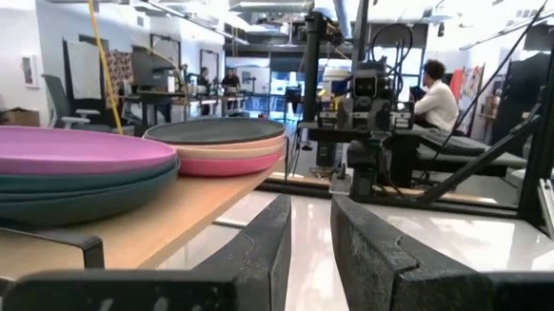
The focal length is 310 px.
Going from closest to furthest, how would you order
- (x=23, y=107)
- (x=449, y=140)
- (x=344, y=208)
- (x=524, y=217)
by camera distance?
1. (x=344, y=208)
2. (x=524, y=217)
3. (x=449, y=140)
4. (x=23, y=107)

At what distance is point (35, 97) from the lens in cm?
510.9

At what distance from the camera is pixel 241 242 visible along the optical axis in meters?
0.071

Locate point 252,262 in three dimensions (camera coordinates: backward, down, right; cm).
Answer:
(-6.2, 2.1, -0.5)

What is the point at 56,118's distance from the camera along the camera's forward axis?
3199mm

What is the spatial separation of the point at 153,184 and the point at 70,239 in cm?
10.3

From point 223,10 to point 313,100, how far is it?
4.888 metres

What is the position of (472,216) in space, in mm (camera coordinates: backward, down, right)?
(-681, 138, 442)

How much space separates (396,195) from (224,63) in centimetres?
513.3

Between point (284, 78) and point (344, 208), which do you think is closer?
point (344, 208)

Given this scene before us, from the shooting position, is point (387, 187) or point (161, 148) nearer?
point (161, 148)

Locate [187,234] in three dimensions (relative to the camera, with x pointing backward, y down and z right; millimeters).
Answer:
(-258, 66, -75)

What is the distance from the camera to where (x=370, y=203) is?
0.735 metres

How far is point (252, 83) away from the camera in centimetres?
535.0

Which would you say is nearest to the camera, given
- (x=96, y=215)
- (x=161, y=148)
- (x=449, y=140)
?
(x=96, y=215)

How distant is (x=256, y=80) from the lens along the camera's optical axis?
5.340 m

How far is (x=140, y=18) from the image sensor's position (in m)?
5.251

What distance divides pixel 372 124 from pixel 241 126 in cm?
24.0

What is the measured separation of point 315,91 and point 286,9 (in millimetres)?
4595

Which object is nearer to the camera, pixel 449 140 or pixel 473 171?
pixel 473 171

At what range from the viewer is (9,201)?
0.195m

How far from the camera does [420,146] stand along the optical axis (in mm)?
1130

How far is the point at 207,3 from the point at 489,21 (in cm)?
461.2
